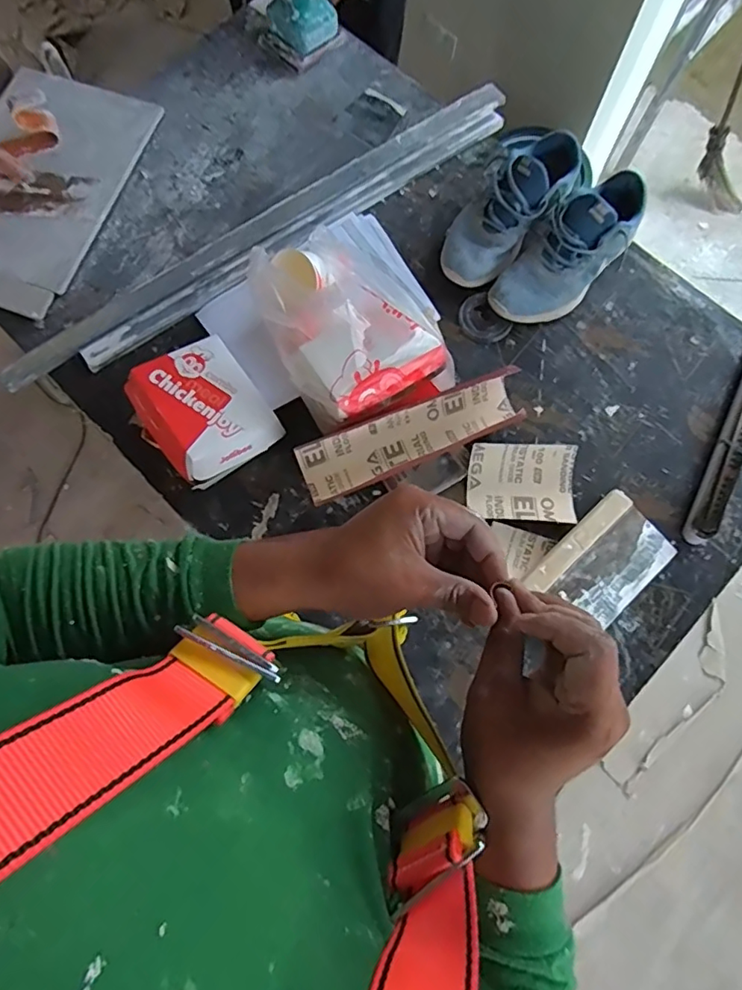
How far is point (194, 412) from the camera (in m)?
0.68
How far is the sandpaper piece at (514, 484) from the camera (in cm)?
73.9
